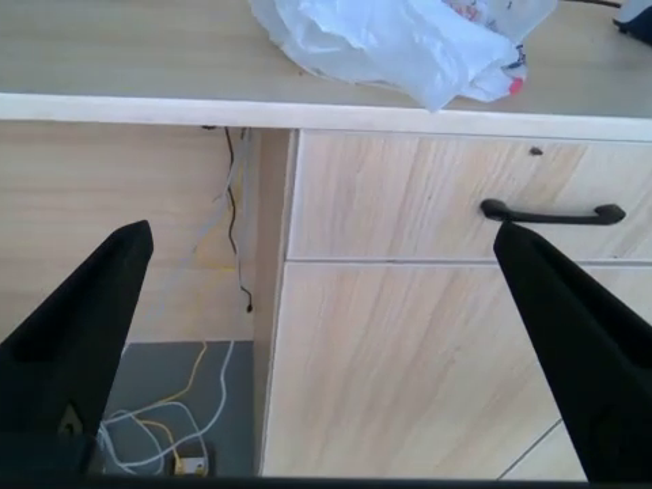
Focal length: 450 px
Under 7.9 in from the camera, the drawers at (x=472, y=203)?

No.

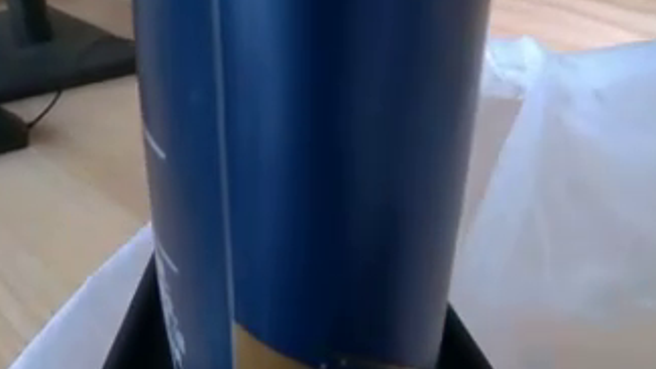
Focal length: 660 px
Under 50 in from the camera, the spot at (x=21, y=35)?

Yes.

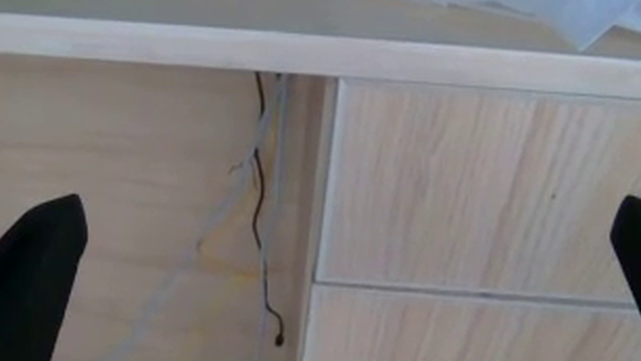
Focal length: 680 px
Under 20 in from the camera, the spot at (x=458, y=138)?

Yes.

